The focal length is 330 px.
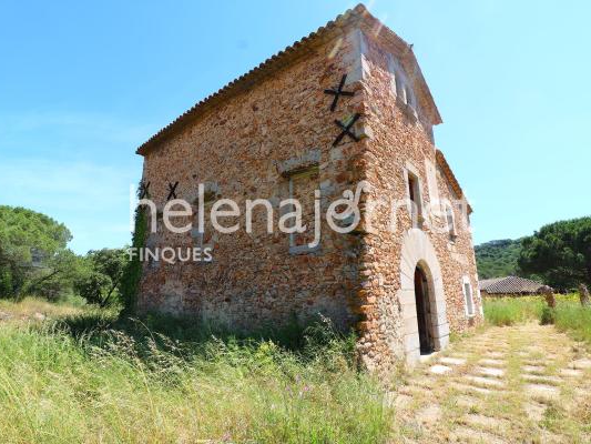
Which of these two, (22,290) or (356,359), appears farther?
(22,290)

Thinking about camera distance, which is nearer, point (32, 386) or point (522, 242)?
point (32, 386)

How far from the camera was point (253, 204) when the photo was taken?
686 cm

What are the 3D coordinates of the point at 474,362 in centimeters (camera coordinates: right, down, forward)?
(316, 248, 571)

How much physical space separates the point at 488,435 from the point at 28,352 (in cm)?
535

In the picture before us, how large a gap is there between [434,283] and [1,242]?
20.0 meters

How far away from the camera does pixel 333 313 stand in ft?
16.8

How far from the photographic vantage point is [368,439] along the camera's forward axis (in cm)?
269

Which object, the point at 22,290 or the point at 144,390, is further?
the point at 22,290

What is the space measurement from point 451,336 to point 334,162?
5.08m

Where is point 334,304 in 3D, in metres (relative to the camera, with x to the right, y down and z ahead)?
(0.61, 1.30, 5.14)

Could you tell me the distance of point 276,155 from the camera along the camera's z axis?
6553 millimetres

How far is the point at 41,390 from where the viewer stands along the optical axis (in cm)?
355

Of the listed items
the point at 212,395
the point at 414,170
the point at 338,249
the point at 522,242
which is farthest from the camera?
the point at 522,242

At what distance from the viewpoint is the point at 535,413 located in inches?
137

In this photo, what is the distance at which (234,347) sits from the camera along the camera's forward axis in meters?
4.49

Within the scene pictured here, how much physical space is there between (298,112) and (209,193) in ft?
10.2

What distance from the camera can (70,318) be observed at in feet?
30.2

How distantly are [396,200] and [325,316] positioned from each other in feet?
8.51

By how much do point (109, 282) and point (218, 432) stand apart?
22653 mm

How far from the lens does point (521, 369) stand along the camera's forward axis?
515cm

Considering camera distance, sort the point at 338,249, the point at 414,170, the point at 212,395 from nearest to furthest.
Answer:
the point at 212,395, the point at 338,249, the point at 414,170

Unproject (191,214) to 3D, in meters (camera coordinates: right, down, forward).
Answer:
(-2.69, -0.19, 8.52)
